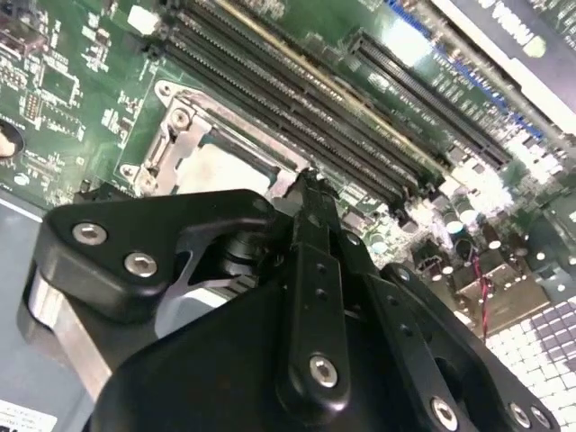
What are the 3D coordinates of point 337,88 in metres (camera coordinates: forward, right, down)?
(0.157, 0.023, -0.055)

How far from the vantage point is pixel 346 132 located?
16.9 cm

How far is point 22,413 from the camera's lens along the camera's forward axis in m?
0.160

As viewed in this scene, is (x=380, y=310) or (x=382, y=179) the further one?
(x=382, y=179)

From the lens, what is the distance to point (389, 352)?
0.248 ft

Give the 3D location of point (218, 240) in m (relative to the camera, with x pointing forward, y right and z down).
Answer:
(0.105, -0.020, 0.008)

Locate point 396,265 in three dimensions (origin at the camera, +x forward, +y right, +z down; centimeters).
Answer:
(12.1, 3.7, 1.7)

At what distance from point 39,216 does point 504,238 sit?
0.911ft

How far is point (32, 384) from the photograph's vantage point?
6.61 inches

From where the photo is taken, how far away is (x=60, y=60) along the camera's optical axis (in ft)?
0.538

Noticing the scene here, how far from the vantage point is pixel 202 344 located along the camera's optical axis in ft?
0.211

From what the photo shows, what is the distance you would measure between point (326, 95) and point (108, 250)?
0.392 feet

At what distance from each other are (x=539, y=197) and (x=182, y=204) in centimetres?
18.1

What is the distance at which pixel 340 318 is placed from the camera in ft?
0.254

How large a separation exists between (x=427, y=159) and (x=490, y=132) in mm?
30

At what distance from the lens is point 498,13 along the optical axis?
0.077m

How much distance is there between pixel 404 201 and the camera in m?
0.180

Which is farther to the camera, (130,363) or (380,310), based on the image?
(380,310)

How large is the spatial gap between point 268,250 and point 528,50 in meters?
0.083

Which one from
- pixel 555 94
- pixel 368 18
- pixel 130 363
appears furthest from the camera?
pixel 368 18

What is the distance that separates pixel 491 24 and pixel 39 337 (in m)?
0.121

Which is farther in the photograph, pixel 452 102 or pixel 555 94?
pixel 452 102

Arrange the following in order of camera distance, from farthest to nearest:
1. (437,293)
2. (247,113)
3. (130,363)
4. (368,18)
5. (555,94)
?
1. (437,293)
2. (247,113)
3. (368,18)
4. (555,94)
5. (130,363)
